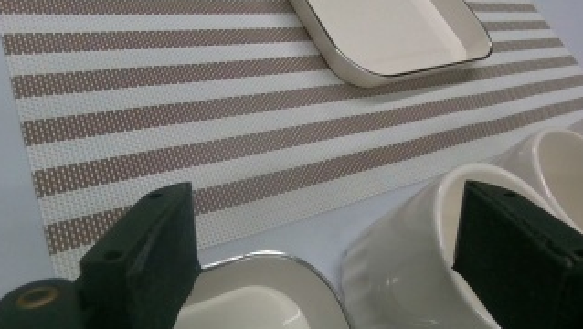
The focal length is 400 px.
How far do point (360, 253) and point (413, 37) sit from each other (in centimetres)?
19.2

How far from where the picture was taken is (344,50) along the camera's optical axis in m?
0.252

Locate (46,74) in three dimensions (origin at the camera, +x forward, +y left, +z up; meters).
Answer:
(0.170, 0.105, 0.039)

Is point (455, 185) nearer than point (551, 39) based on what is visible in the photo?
Yes

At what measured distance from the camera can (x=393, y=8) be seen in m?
0.300

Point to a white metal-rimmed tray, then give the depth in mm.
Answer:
(267, 328), 151 mm

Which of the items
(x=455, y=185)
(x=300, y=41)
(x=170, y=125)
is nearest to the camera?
(x=455, y=185)

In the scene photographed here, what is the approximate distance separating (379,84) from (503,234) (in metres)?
0.172

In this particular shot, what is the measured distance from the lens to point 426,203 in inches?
5.13

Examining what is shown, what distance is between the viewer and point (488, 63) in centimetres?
32.1

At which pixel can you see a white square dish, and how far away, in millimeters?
(377, 10), 291 millimeters

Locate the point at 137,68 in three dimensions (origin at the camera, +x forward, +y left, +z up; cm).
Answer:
(18.9, 7.3, 4.5)

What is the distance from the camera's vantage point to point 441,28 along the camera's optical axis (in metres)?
0.311

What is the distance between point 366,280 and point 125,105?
0.421 feet

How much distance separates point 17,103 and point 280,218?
11.8 cm

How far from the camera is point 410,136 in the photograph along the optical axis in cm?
24.1

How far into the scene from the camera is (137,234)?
0.072 meters

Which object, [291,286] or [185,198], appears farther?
[291,286]

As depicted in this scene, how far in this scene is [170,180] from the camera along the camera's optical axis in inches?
6.65
